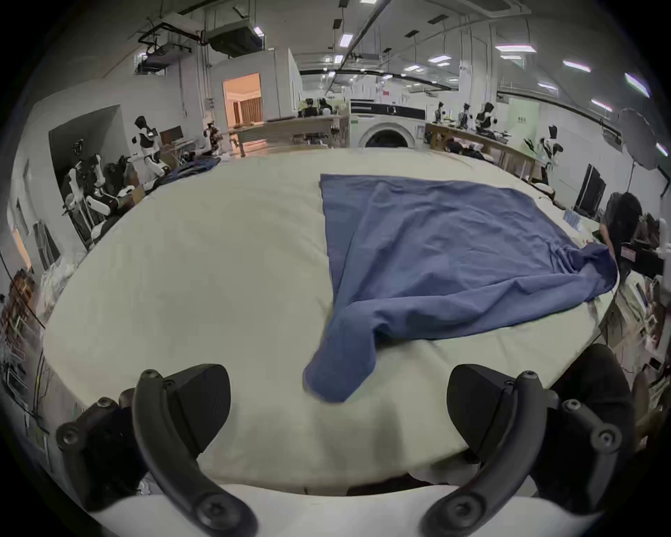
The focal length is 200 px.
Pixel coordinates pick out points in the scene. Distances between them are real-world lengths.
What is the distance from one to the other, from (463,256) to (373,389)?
0.211m

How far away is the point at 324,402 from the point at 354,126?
149.9 cm

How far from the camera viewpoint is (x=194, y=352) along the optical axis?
0.151 metres

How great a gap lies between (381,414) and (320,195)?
378 millimetres

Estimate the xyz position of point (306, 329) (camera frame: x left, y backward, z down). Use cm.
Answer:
(2.7, -17.6, 5.6)

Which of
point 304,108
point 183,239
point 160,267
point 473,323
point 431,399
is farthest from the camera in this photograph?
point 304,108

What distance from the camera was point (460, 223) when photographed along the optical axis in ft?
0.969

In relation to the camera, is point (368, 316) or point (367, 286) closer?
point (368, 316)

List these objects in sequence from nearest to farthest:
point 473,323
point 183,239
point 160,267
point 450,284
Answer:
point 473,323, point 450,284, point 160,267, point 183,239

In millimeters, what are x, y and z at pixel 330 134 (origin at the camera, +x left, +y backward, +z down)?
(42, -1392, -1106)

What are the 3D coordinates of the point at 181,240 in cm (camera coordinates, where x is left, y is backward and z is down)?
(28.1, -29.0, -5.2)

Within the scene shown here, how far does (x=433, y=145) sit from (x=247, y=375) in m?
1.811

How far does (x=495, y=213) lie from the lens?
1.097ft

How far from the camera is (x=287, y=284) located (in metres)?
0.216

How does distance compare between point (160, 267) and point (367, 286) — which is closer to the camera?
point (367, 286)

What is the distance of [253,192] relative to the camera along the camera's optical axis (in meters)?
0.423

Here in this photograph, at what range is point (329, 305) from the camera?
19.6cm

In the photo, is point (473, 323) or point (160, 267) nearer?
point (473, 323)

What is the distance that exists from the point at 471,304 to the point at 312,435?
0.180 m

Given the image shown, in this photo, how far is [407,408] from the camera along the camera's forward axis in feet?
0.403

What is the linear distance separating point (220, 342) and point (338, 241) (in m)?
0.188

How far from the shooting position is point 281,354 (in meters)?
0.158

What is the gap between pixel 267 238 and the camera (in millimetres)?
280
